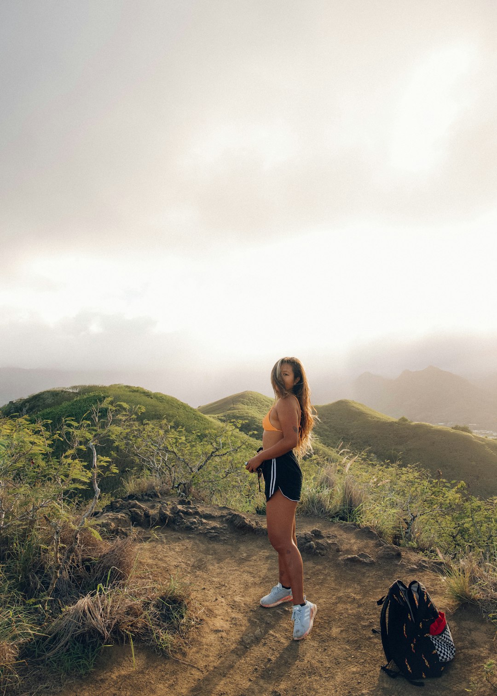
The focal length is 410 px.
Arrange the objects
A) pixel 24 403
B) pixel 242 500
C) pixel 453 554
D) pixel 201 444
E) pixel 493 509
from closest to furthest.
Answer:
pixel 453 554 < pixel 493 509 < pixel 242 500 < pixel 201 444 < pixel 24 403

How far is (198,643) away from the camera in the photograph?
3477mm

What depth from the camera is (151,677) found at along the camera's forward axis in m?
3.04

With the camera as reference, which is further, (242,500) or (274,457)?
(242,500)

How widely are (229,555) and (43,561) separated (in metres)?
2.33

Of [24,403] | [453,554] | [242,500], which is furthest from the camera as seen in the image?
[24,403]

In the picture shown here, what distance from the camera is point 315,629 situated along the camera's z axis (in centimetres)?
372

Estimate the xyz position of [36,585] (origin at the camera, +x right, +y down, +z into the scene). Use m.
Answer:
(-1.93, 2.16, 3.70)

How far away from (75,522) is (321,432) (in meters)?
43.1

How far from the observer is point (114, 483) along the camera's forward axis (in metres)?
20.0

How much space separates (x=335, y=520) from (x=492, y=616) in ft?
10.1

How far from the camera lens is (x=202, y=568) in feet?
15.8

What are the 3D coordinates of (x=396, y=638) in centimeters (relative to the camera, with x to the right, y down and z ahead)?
(114, 224, 314)

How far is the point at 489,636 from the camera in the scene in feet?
11.0

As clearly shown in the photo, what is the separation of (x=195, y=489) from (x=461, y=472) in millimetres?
30327

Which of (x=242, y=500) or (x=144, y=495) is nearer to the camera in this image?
(x=144, y=495)

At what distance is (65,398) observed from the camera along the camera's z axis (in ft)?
108

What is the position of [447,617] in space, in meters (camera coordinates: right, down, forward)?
(1.80, 2.44, 3.70)

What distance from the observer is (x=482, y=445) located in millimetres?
35281

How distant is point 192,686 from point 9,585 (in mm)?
1865

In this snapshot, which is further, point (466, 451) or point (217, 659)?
point (466, 451)

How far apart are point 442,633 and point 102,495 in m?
9.53

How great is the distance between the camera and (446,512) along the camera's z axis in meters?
9.16
